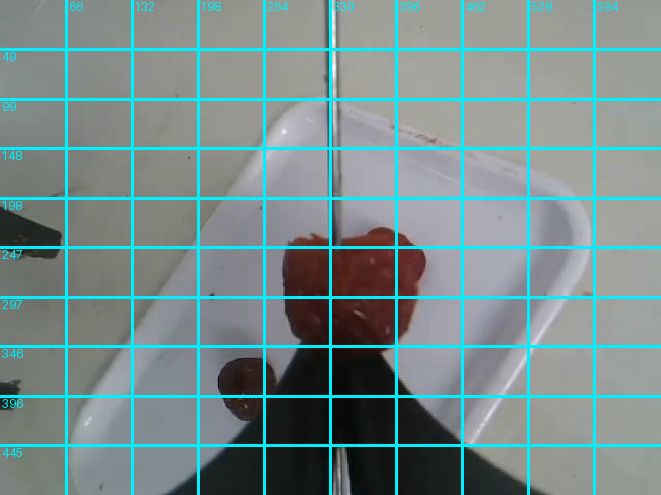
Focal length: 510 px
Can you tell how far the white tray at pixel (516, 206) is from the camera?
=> I'd estimate 21.6 cm.
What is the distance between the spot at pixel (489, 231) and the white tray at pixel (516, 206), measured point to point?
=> Looks like 1.5 cm.
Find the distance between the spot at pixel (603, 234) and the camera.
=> About 19.4 cm.
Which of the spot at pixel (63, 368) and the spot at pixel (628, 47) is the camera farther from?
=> The spot at pixel (63, 368) sits farther back.
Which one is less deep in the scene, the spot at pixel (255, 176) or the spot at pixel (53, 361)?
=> The spot at pixel (255, 176) is closest.
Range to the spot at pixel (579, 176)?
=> Depth: 20.7 cm.
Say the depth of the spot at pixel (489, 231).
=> 21.8 cm or so.
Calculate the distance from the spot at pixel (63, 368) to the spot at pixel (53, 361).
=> About 1.5 cm apart.
